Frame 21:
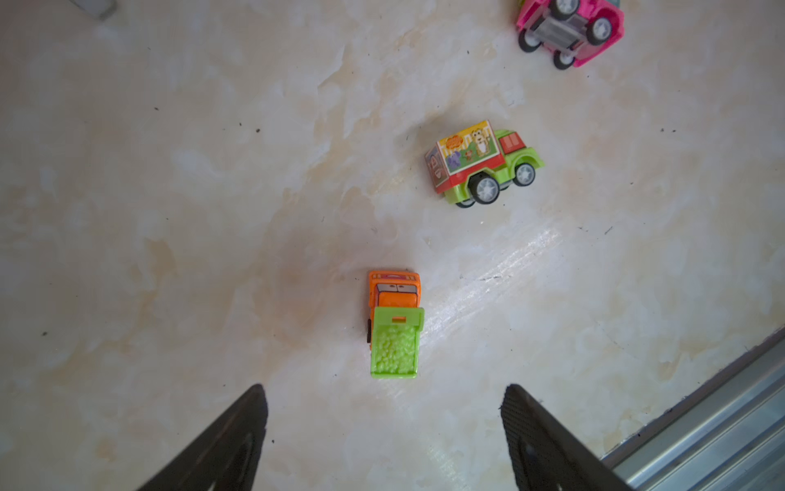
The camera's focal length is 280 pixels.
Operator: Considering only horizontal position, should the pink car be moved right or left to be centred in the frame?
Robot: left
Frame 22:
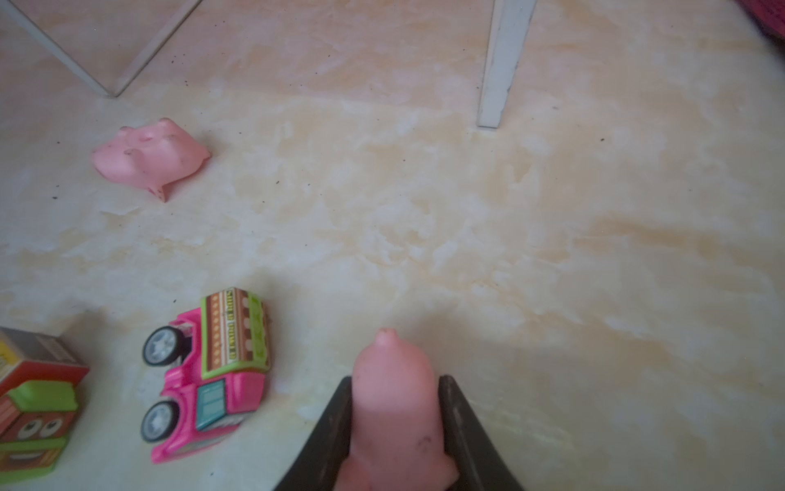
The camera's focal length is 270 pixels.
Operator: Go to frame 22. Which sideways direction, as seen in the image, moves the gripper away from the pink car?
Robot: right
